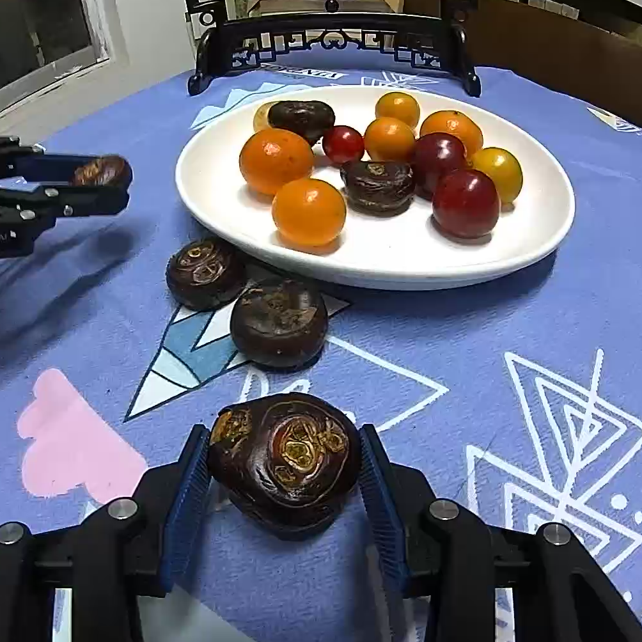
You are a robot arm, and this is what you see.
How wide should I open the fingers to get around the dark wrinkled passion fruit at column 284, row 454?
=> 0.044 meters
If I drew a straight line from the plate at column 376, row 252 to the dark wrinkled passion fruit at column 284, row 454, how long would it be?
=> 0.129 meters
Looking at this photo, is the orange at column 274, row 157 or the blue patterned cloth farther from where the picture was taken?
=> the orange
